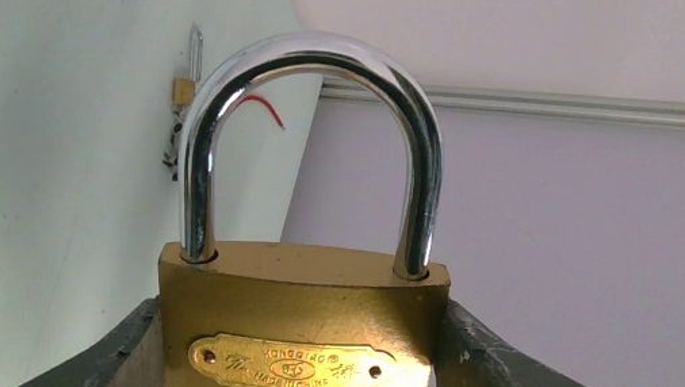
> What is the distance between the camera and the point at <320, 112>?
105.6 cm
> What is the distance between the camera and the point at <45, 196>?
43.7 cm
> What is the distance between the camera and the point at <251, 161>?
77.8 cm
> What is the distance between the camera and the point at <509, 31>?
83.0 cm
> What is the distance between the camera and the point at <108, 263>?
51.7 cm
> What is the distance between the camera and the point at <646, 374>?
78.6 cm
